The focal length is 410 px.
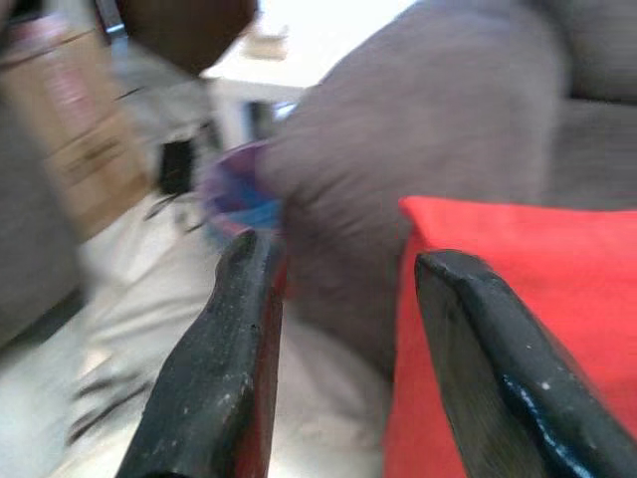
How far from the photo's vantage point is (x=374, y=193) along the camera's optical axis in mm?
323

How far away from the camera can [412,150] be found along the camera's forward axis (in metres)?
0.336

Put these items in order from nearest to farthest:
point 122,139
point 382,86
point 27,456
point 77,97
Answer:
point 382,86, point 27,456, point 77,97, point 122,139

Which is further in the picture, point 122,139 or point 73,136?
point 122,139

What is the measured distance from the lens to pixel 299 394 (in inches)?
21.97

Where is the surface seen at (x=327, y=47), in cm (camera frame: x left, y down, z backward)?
(-1.2, -43.8, -92.7)

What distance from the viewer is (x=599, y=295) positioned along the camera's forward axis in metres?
0.239

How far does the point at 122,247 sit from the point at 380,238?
0.859 metres

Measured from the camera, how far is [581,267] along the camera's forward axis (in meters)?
0.244

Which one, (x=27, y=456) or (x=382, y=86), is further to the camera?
(x=27, y=456)

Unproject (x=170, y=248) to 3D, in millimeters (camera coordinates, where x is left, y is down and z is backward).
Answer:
(373, 26, -989)

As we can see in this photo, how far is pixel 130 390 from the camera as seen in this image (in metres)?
0.769

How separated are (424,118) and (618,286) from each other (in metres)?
0.198

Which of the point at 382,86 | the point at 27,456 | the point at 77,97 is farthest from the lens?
the point at 77,97

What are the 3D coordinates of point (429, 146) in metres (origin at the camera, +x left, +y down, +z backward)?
(-0.090, -0.077, -0.342)

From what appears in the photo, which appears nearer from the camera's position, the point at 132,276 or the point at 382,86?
the point at 382,86

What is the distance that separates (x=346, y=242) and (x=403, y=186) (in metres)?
0.066

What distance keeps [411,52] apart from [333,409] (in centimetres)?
45.5

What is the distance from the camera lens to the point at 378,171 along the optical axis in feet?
1.068

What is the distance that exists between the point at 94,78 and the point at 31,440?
2.411 feet

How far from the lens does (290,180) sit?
34.3 centimetres

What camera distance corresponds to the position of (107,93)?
3.026ft

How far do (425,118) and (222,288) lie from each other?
0.325 metres
